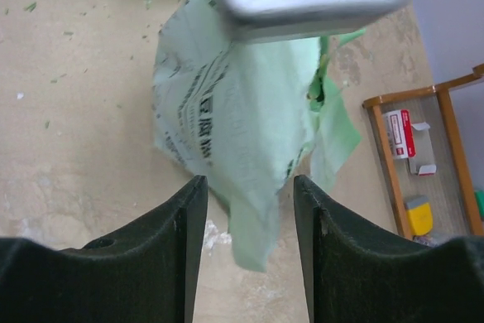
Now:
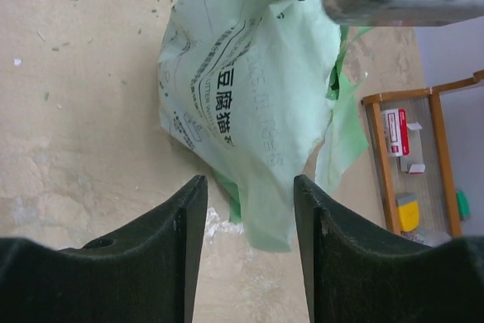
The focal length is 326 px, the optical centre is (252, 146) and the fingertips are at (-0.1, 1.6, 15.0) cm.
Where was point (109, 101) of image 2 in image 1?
[105, 125]
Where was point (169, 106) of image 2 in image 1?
[161, 127]
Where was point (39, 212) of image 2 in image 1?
[44, 232]
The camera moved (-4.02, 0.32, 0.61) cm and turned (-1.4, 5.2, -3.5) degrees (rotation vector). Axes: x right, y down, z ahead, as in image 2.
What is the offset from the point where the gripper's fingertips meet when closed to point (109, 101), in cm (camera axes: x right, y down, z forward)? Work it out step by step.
Same point in image 1: (105, 125)
Lens distortion: small
With the camera's turn undone = (105, 125) rotated by (1.4, -5.2, 3.5) degrees = (69, 105)
Shift in x = 69 - 109 = -40 px
Pixels from centre = 69 - 252 = -183 px
Depth = (focal length × move right - pixels from centre × move ahead) / shift = (326 × (-4.02) - (-183) × 0.61) / (-40) = (-1310.52 - (-111.63)) / (-40) = -1198.89 / (-40) = 30.0 cm
Right of the camera ≈ -13.3 cm
Down from the camera ≈ -4.2 cm
From the fingertips = (right, down, depth) - fingertips = (-13.3, -4.2, 30.0) - (-0.1, 1.6, 15.0) = (-13.2, -5.8, 15.0) cm
Would the fingertips close on that exact spot? no
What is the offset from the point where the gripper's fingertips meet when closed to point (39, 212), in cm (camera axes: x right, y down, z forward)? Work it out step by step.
Same point in image 1: (44, 232)
Lens distortion: small
With the camera's turn undone = (44, 232) rotated by (1.4, -5.2, 3.5) degrees = (-4, 214)
Shift in x = -4 - 39 = -43 px
Pixels from centre = -4 - 252 = -256 px
Depth = (focal length × move right - pixels from centre × move ahead) / shift = (326 × (-4.02) - (-256) × 0.61) / (-43) = (-1310.52 - (-156.16)) / (-43) = -1154.36 / (-43) = 26.8 cm
Right of the camera ≈ -17.9 cm
Down from the camera ≈ 5.4 cm
From the fingertips = (right, down, depth) - fingertips = (-17.9, 5.4, 26.8) - (-0.1, 1.6, 15.0) = (-17.8, 3.8, 11.8) cm
Would the fingertips close on that exact spot? no
